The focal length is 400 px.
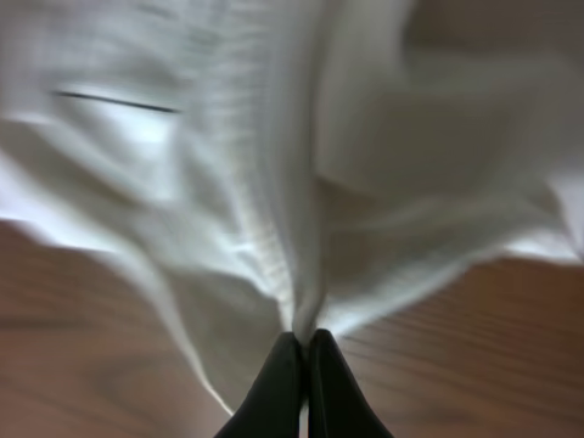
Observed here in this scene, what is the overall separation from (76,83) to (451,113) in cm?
13.8

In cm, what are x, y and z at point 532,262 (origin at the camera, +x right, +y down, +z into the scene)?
(9.6, 1.7, 15.3)

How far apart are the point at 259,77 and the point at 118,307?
0.13 m

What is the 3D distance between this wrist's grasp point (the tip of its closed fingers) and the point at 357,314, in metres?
0.09

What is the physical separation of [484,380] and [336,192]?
4.55 inches

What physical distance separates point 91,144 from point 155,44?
1.92 inches

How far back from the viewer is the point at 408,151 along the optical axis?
142 millimetres

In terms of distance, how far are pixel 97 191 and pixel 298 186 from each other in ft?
0.28

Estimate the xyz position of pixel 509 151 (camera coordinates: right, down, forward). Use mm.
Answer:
(77, -24, 136)

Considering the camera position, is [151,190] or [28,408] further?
[28,408]

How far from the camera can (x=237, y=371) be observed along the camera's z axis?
0.652ft

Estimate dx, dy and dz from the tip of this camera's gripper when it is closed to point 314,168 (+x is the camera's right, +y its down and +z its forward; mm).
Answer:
(6, -54, 55)

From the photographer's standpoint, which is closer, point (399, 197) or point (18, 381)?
point (399, 197)

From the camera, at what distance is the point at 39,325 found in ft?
0.69

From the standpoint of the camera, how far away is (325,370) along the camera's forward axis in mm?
72

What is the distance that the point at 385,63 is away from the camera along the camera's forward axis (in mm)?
131

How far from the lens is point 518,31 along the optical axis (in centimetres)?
12.1

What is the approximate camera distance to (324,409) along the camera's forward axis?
0.06 m

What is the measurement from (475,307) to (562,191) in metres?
0.06

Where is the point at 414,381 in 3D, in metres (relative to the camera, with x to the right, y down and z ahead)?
(0.059, 0.078, 0.187)

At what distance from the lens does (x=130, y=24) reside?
0.456 ft

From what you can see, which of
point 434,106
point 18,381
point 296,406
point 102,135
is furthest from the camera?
point 18,381

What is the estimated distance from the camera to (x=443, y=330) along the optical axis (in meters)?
0.17

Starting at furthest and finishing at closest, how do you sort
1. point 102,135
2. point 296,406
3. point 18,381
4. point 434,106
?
point 18,381, point 102,135, point 434,106, point 296,406

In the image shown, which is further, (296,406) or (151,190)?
(151,190)

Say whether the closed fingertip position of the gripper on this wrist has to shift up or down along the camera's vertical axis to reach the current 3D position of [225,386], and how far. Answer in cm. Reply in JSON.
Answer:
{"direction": "down", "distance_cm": 5.2}

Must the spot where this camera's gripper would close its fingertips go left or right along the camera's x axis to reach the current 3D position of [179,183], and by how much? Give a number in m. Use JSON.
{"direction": "left", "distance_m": 0.048}
